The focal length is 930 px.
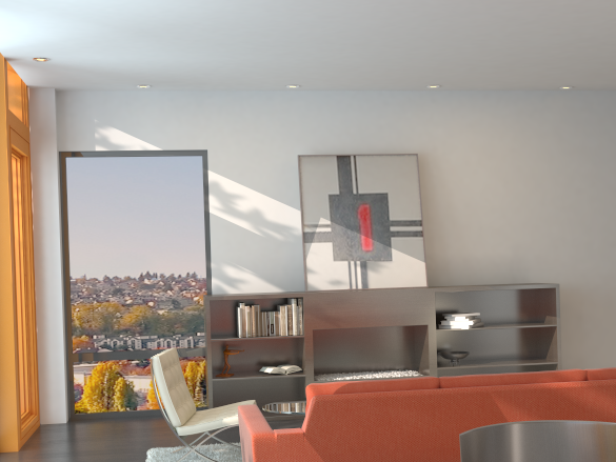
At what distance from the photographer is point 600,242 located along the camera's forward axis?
31.9 ft

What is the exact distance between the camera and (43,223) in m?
8.81

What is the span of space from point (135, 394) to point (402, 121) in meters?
3.79

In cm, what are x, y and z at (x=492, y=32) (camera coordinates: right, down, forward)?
(140, -151, 715)

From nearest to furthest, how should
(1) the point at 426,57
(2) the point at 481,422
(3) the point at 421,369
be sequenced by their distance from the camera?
(2) the point at 481,422, (1) the point at 426,57, (3) the point at 421,369

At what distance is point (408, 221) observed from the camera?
918 cm

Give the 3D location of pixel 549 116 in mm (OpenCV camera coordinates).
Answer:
(2500, -1186, 9699)

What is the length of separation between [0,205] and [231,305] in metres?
2.45

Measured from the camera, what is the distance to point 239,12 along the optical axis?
253 inches

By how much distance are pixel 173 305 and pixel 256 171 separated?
1554 mm

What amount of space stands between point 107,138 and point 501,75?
3.79 m

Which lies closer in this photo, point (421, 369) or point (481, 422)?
point (481, 422)

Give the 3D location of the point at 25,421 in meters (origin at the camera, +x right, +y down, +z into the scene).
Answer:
(-2.47, 1.67, 8.16)

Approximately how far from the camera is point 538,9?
21.5ft

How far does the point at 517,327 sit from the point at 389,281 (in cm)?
130

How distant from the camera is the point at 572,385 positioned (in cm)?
454

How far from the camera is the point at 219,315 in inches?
353

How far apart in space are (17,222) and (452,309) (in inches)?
167

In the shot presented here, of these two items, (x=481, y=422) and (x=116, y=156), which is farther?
(x=116, y=156)

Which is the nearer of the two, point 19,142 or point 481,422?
point 481,422

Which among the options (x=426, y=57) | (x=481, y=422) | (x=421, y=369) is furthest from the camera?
(x=421, y=369)

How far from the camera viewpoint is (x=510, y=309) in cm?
940

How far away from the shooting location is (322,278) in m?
8.94
